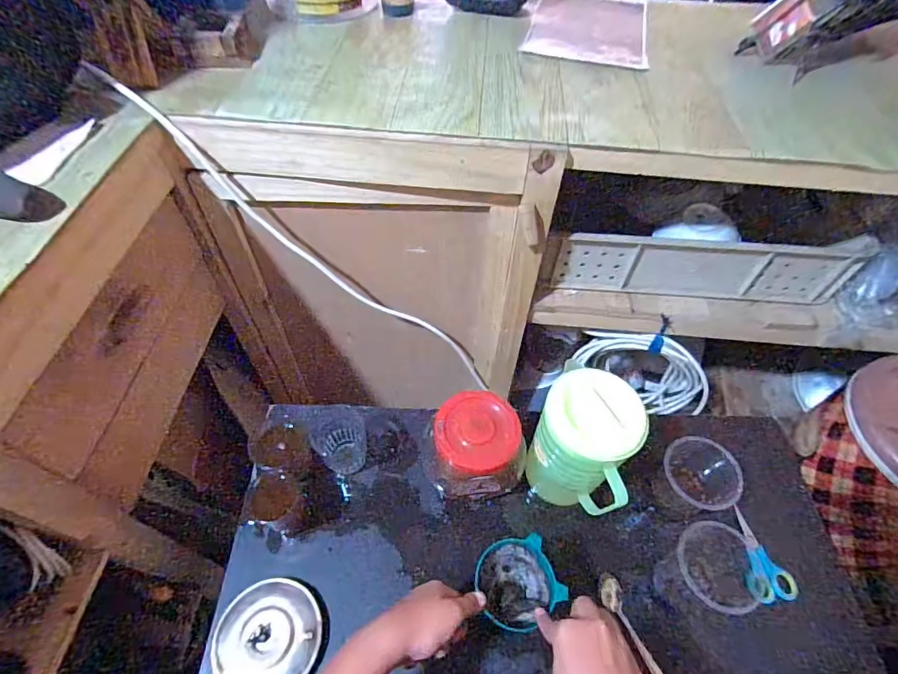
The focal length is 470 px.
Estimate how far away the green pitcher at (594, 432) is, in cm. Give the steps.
Edges: (608, 372), (566, 506)
Actual size ~ 17.8 cm
Size in the image = sqrt((608 - 566)**2 + (506 - 372)**2) = 140 px
Depth = focal length * actual size / size in the image = 470 * 17.8 / 140 = 59.8 cm
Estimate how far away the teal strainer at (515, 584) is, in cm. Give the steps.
Edges: (490, 544), (536, 628)
Actual size ~ 10.3 cm
Size in the image = sqrt((536 - 490)**2 + (628 - 544)**2) = 96 px
Depth = focal length * actual size / size in the image = 470 * 10.3 / 96 = 50.4 cm
